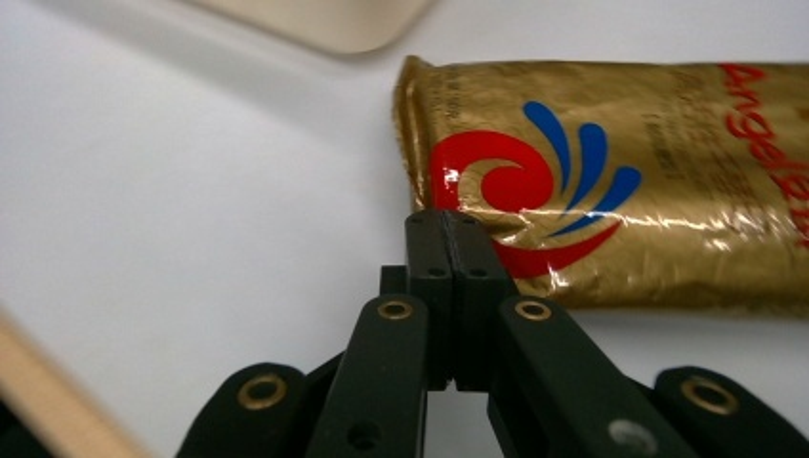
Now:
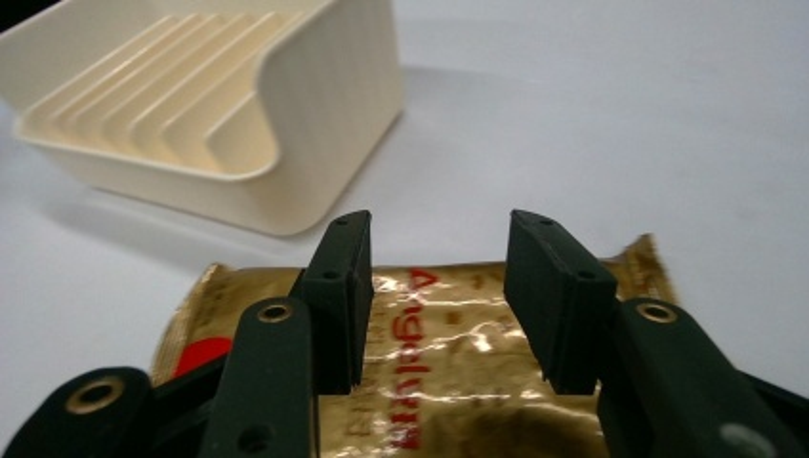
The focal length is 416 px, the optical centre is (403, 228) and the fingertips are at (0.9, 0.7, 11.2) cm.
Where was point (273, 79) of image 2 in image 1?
out of view
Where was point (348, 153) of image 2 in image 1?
out of view
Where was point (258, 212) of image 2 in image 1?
[321, 14]
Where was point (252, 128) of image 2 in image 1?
out of view
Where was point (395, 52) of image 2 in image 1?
out of view
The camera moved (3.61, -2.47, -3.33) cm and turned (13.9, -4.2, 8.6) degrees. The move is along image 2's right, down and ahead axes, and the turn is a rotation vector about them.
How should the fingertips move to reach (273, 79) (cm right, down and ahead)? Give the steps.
In image 1: out of view, so can't triangulate
Depth by eye ≈ 15.3 cm
Right of the camera = (x − centre x) × depth / focal length = (273 − 403) × 15.3 / 416 = -4.8 cm
Down from the camera = (y − centre y) × depth / focal length = (79 − 228) × 15.3 / 416 = -5.5 cm
Offset = (right, down, depth) − fingertips = (-4.8, -5.5, 15.3) − (0.9, 0.7, 11.2) = (-5.7, -6.2, 4.1) cm
Between the fingers? no
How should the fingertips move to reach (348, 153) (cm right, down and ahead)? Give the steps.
In image 1: out of view, so can't triangulate
Depth by eye ≈ 21.4 cm
Right of the camera = (x − centre x) × depth / focal length = (348 − 403) × 21.4 / 416 = -2.8 cm
Down from the camera = (y − centre y) × depth / focal length = (153 − 228) × 21.4 / 416 = -3.9 cm
Offset = (right, down, depth) − fingertips = (-2.8, -3.9, 21.4) − (0.9, 0.7, 11.2) = (-3.7, -4.6, 10.2) cm
Between the fingers? no
